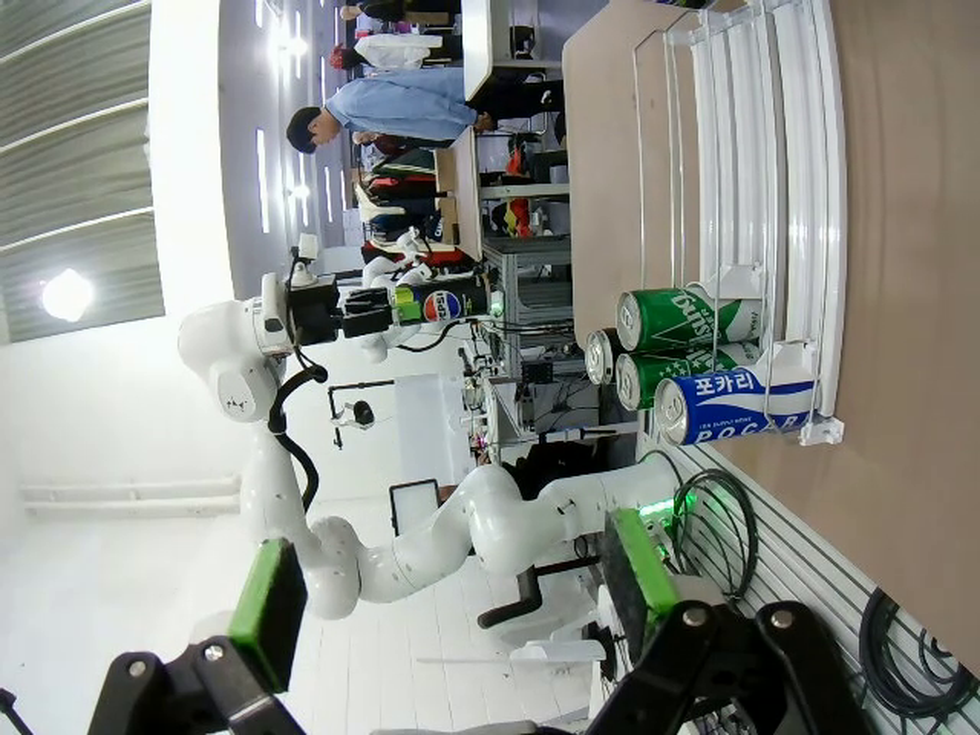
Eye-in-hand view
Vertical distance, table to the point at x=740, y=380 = 9 cm
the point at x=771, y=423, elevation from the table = 6 cm
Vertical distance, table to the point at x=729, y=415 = 11 cm
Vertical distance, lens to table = 33 cm
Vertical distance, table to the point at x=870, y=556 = 0 cm
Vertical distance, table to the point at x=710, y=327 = 8 cm
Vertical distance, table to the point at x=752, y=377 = 8 cm
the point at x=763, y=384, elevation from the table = 7 cm
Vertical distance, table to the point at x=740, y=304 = 4 cm
